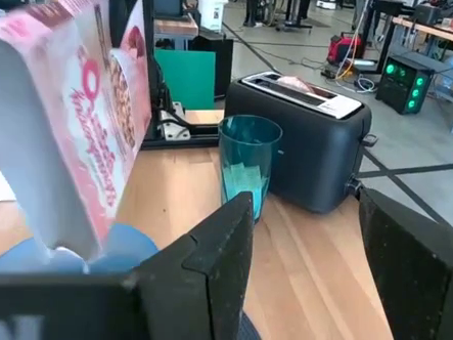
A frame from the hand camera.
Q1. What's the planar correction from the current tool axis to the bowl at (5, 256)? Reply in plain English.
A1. Move 11.2 inches left and 6.4 inches down to align with the bowl at (5, 256).

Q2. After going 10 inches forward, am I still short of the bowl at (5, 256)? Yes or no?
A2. no

